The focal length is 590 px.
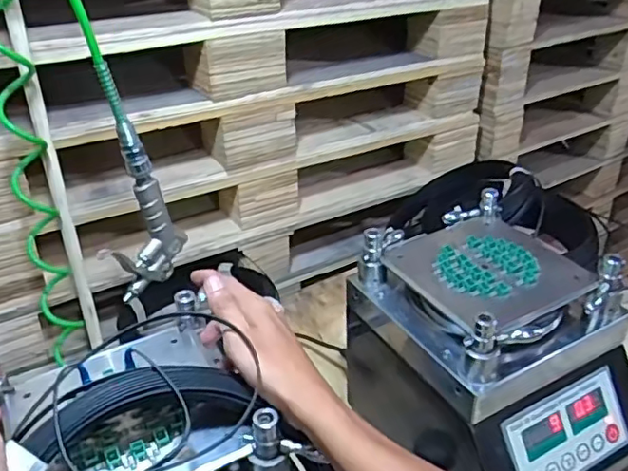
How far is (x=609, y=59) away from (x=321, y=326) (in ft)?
3.331

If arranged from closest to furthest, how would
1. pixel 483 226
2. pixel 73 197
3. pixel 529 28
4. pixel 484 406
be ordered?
pixel 484 406 < pixel 483 226 < pixel 73 197 < pixel 529 28

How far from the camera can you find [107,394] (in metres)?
0.446

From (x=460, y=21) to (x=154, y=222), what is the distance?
771mm

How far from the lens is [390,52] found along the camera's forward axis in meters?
1.194

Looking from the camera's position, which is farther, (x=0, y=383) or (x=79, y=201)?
(x=79, y=201)

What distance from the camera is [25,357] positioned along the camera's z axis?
0.970m

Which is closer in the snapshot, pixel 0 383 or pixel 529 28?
pixel 0 383

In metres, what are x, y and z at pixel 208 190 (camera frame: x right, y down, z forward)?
(-0.186, -0.079, 1.042)

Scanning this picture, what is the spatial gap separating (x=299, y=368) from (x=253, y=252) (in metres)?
0.667

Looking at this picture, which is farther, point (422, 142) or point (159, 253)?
point (422, 142)

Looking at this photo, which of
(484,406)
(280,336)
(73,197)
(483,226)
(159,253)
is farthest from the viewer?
(73,197)

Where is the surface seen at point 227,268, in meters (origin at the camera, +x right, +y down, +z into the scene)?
(-0.161, 0.061, 1.101)

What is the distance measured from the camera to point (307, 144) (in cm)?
113.2

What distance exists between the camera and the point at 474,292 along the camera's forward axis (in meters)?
0.603

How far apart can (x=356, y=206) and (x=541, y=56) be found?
65.9 cm

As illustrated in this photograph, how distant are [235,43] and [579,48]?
0.935 metres

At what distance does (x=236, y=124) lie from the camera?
3.220ft

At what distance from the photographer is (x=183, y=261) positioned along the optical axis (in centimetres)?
102.3

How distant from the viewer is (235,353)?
0.456 m

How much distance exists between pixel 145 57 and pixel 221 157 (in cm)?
24.2

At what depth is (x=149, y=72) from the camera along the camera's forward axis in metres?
1.067

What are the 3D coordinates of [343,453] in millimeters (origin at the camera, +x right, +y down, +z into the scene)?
(20, 145, 394)
